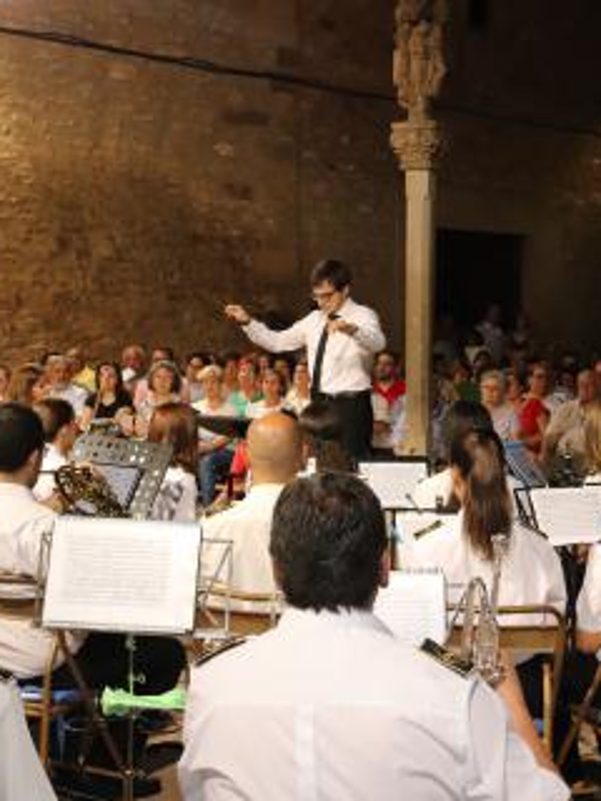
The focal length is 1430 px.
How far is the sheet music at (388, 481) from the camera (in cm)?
625.0
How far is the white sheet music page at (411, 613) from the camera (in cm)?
342.8
